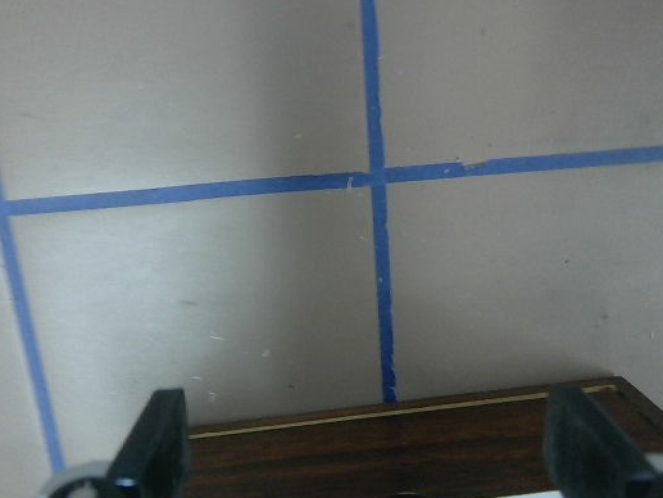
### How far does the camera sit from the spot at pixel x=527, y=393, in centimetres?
It's about 41.2 cm away.

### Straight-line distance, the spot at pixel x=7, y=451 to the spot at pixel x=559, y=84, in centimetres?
roughly 43.9 cm

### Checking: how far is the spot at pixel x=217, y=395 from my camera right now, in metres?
0.410 m.

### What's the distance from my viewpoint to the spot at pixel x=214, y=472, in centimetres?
The spot at pixel x=214, y=472 sits about 36.5 cm away.

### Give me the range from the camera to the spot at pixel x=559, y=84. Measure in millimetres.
It's roughly 363 mm from the lens.

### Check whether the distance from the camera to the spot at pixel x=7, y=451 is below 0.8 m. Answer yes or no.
yes

